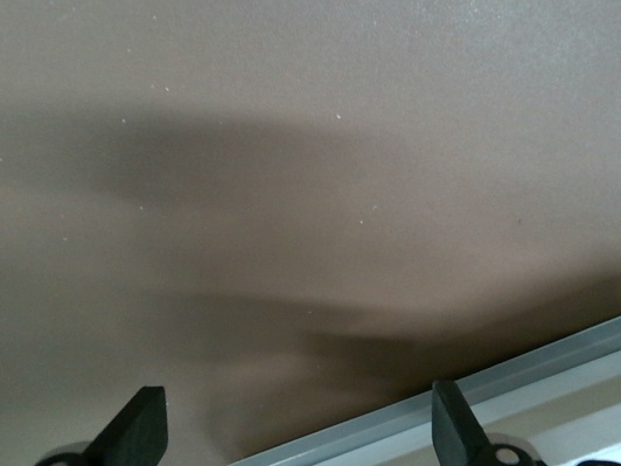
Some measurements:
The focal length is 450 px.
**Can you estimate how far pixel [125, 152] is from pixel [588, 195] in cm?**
19.3 cm

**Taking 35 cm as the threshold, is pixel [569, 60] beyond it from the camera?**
Nope.

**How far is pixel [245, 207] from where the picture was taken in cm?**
Looks like 19.2 cm.

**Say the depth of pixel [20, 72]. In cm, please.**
Maybe 17.6 cm.

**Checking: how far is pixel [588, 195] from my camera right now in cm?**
Roughly 18.4 cm from the viewpoint.

